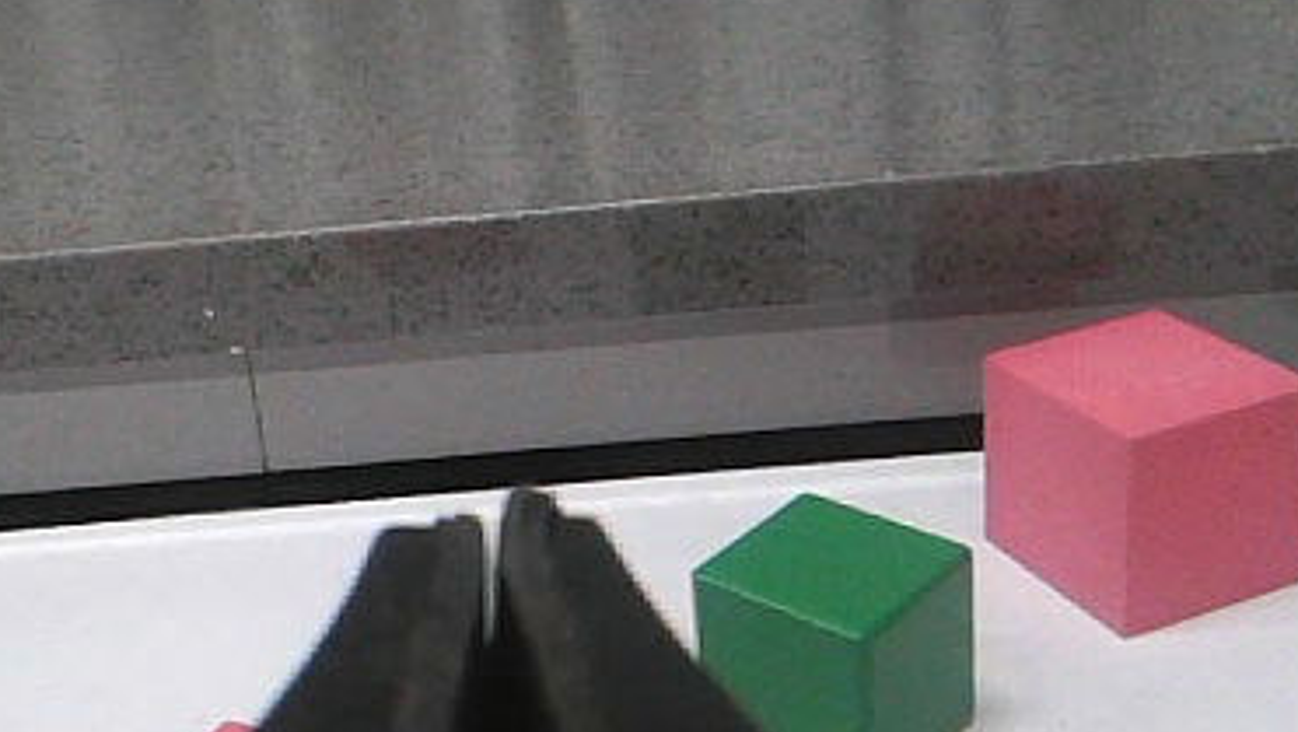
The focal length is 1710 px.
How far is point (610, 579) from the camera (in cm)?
10.8
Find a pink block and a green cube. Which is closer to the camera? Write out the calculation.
Pink block: at (1149, 443), depth ≈ 43.7 cm
Green cube: at (837, 611), depth ≈ 39.4 cm
Comparison: 39.4 < 43.7
Closer: green cube
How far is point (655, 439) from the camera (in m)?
0.571
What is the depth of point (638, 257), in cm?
53.3
